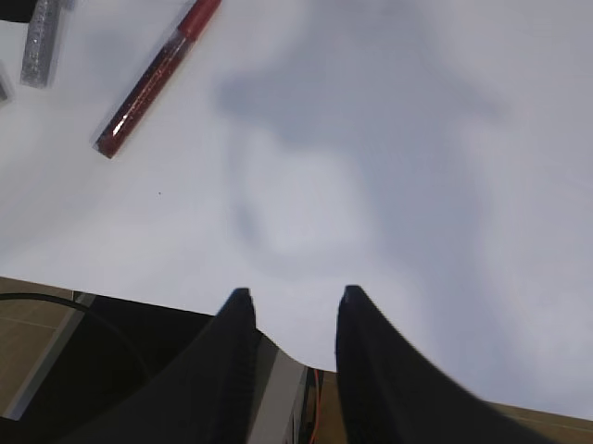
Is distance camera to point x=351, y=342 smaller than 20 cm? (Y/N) Y
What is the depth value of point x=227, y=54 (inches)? It's 12 in away.
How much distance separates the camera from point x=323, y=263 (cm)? Maybe 32 cm.
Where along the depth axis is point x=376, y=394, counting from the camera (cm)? Roughly 8 cm.
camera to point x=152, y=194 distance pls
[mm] It's 319 mm away.
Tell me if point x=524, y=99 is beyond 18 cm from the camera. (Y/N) Y
